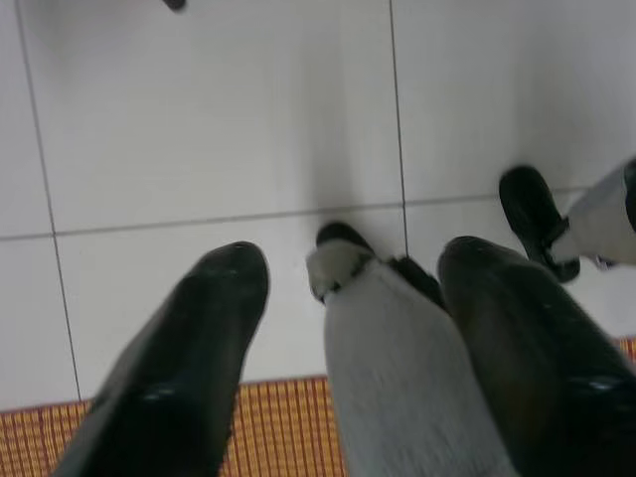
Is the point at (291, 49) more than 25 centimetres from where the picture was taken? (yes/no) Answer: Yes.
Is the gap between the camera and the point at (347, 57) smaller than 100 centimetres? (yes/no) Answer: Yes.
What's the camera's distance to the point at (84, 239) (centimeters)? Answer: 65.9 centimetres.
